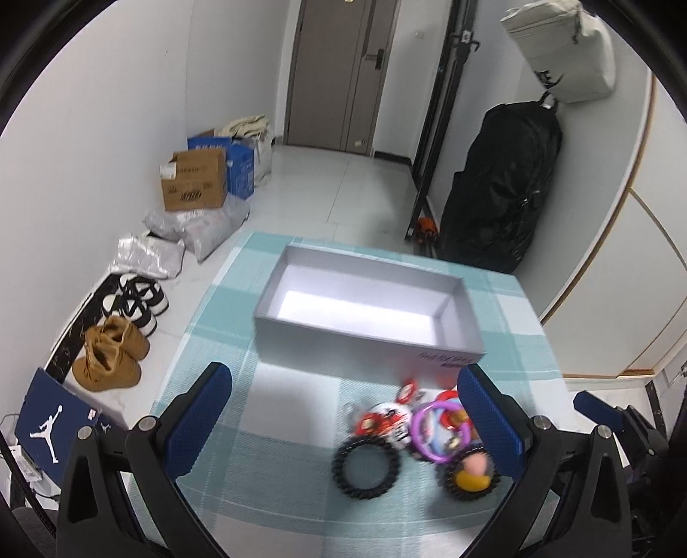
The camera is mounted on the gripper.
Q: Check which of the spot at pixel (230, 376) and the spot at pixel (523, 323) is farther from the camera.
A: The spot at pixel (523, 323)
Q: Tell me the distance from the camera to the spot at pixel (280, 105).
A: 192.3 centimetres
Q: The spot at pixel (518, 225) is how far from the camera?
A: 44.1 centimetres
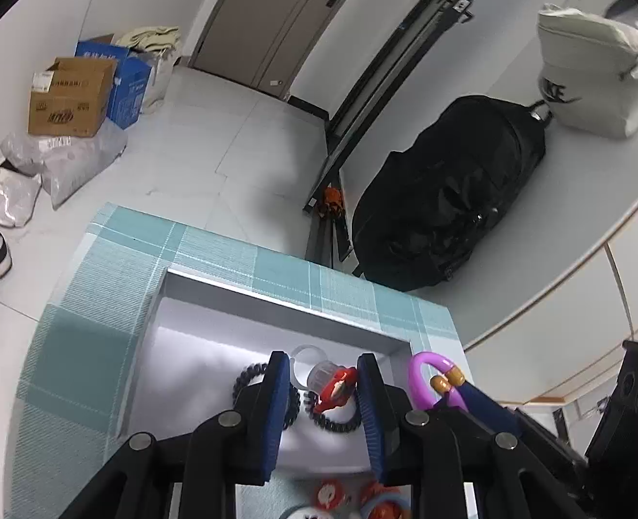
Q: Check which of the spot at pixel (118, 317) and the spot at pixel (256, 511) is farther from the camera.
A: The spot at pixel (118, 317)
Q: Tell me the distance from the camera to the spot at pixel (457, 258).
A: 49.6 centimetres
Q: The spot at pixel (182, 216) is how far from the camera?
A: 84.3 centimetres
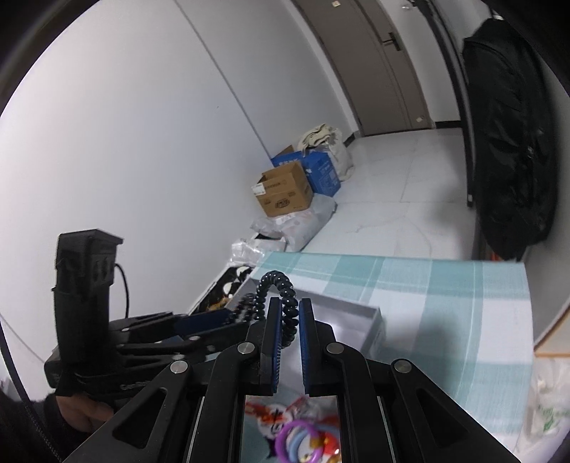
Q: Check which of the spot at pixel (437, 157) and the spot at pixel (355, 64) is farther from the camera.
A: The spot at pixel (355, 64)
Q: Tell me the distance from the camera to the spot at pixel (243, 389).
A: 6.2 centimetres
Q: The spot at pixel (193, 93) is how far from the camera?
A: 86.6 centimetres
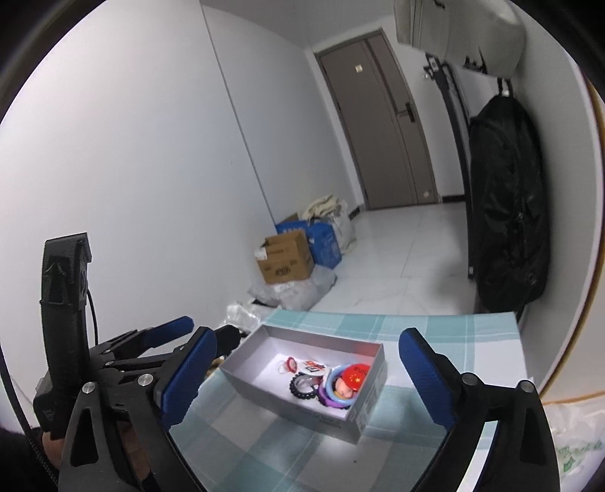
Q: Check which of the spot at pixel (387, 311) and the spot at pixel (404, 352) is farther from the camera.
A: The spot at pixel (387, 311)
Q: Tell me the distance from the camera to the spot at pixel (210, 201).
A: 108.2 centimetres
Q: The spot at pixel (422, 214) is how far from the camera?
A: 195.3 centimetres
